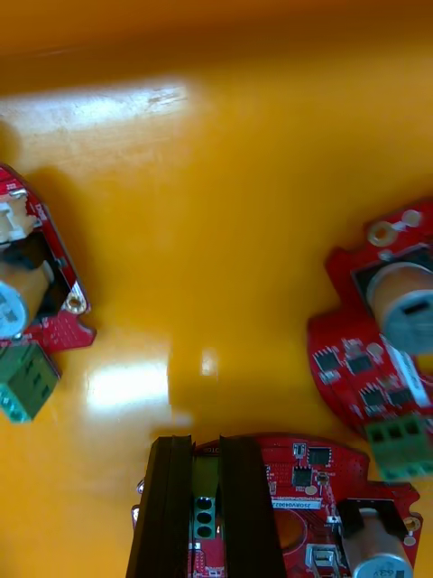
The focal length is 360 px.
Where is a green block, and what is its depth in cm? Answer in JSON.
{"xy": [26, 380], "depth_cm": 9.3}
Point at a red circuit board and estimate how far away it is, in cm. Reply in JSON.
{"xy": [65, 330], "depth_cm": 9.5}
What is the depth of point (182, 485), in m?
0.086
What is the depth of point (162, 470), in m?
0.091
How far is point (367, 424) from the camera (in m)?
0.110
